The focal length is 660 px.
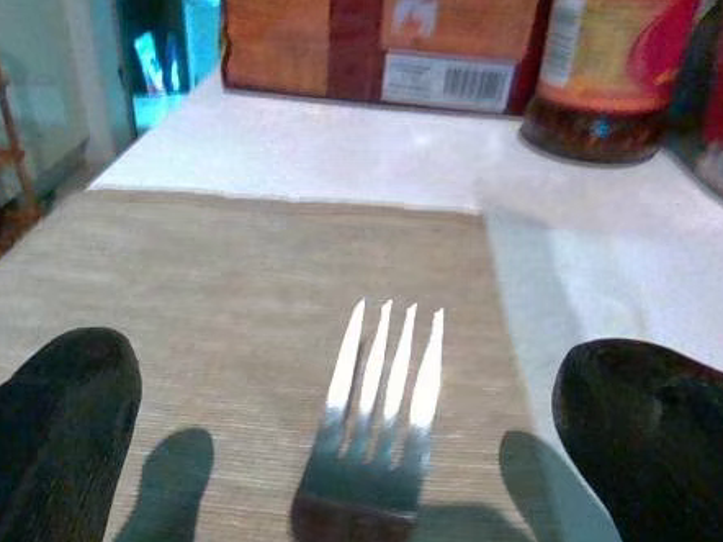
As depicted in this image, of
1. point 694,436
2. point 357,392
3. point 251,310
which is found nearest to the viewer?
point 694,436

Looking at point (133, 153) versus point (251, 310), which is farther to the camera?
point (133, 153)

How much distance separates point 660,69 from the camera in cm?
28.0

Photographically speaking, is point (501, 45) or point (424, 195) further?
point (501, 45)

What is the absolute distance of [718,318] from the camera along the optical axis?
8.06 inches

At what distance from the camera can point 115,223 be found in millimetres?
236

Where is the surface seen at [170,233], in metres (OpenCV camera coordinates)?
(-0.069, -0.014, 0.232)

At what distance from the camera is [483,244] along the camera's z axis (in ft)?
0.768

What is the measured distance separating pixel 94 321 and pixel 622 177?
0.224 m

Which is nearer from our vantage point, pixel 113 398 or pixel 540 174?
pixel 113 398

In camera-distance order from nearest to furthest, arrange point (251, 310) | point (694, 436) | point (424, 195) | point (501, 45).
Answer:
point (694, 436)
point (251, 310)
point (424, 195)
point (501, 45)

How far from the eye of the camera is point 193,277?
20.8 cm

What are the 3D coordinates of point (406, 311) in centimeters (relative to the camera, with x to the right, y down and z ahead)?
(1.3, 1.2, 19.7)

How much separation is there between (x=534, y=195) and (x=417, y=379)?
12.9 centimetres

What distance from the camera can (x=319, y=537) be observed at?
0.129m

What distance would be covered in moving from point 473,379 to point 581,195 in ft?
0.434

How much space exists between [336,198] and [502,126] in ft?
0.395

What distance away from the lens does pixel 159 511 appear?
0.132 metres

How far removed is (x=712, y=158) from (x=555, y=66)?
0.073m

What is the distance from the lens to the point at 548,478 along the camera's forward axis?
146mm

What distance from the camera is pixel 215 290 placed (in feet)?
0.663

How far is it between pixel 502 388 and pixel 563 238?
0.297 feet

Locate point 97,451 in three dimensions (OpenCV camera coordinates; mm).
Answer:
(-33, 23, 79)
